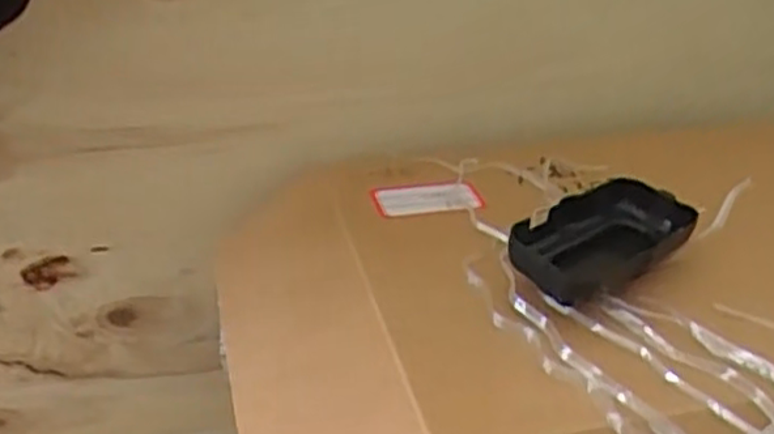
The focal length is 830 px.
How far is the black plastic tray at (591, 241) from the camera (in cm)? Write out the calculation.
Edges: (527, 278), (676, 199)
True span ≈ 8.8 cm
Span in the image = √((676 − 527)² + (278 − 199)²) = 169 px
Distance from the camera = focal length × true span ÷ span in the image = 830 × 8.8 ÷ 169 = 43.2 cm
